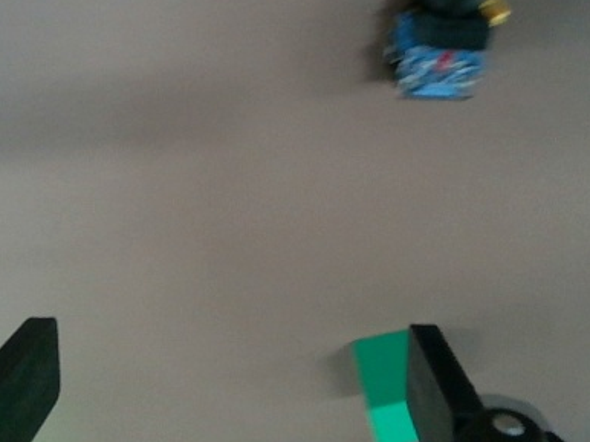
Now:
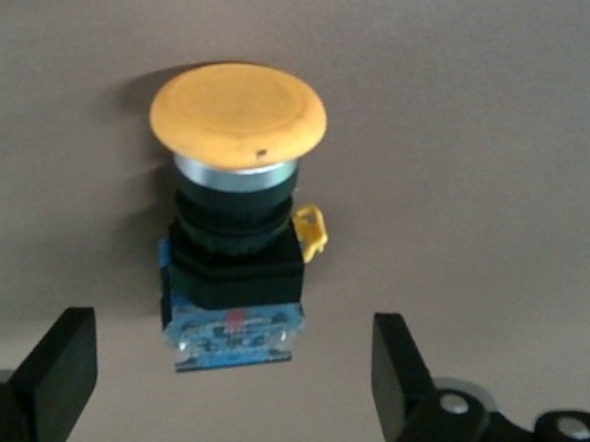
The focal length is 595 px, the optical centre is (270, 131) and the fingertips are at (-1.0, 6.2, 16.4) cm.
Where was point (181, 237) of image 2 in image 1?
[422, 5]
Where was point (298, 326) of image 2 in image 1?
[480, 71]
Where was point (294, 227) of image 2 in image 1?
[481, 10]
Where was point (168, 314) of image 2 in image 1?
[401, 57]
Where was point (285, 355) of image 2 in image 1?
[468, 94]
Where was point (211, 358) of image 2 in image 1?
[423, 89]
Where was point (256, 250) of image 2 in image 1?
[469, 12]
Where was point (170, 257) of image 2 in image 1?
[411, 16]
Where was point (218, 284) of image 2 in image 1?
[442, 30]
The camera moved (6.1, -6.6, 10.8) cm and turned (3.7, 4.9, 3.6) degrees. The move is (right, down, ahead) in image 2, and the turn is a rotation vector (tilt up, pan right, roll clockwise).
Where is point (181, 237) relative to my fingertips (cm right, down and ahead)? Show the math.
In image 1: (422, 5)
Lens distortion: small
Without the rotation = (422, 5) rotated by (-3.7, -4.9, -3.6) degrees = (361, 39)
Shift in y = 39 - 237 = -198 px
Pixels from centre = 39 - 131 = -92 px
Depth = (focal length · move down - pixels from centre · move ahead) / shift = (595 · (-6.6) - (-92) · 10.8) / (-198) = (-3927 - (-993.6)) / (-198) = -2933.4 / (-198) = 14.8 cm
Right of the camera = (x - centre x) · depth / focal length = (181 - 270) · 14.8 / 595 = -2.2 cm
Down from the camera = (y - centre y) · depth / focal length = (237 - 131) · 14.8 / 595 = 2.6 cm
From the fingertips = (right, down, depth) - fingertips = (-2.2, 2.6, 14.8) - (-1.0, 6.2, 16.4) = (-1.2, -3.6, -1.6) cm
Would the fingertips close on that exact spot? no
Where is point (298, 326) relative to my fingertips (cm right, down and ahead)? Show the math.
In image 1: (480, 71)
Lens distortion: small
Without the rotation = (480, 71) rotated by (-3.7, -4.9, -3.6) degrees = (421, 100)
Shift in y = 100 - 326 = -226 px
Pixels from centre = 100 - 131 = -31 px
Depth = (focal length · move down - pixels from centre · move ahead) / shift = (595 · (-6.6) - (-31) · 10.8) / (-226) = (-3927 - (-334.8)) / (-226) = -3592.2 / (-226) = 15.9 cm
Right of the camera = (x - centre x) · depth / focal length = (298 - 270) · 15.9 / 595 = 0.7 cm
Down from the camera = (y - centre y) · depth / focal length = (326 - 131) · 15.9 / 595 = 5.2 cm
From the fingertips = (right, down, depth) - fingertips = (0.7, 5.2, 15.9) - (-1.0, 6.2, 16.4) = (1.7, -1.0, -0.5) cm
Would the fingertips close on that exact spot? maybe
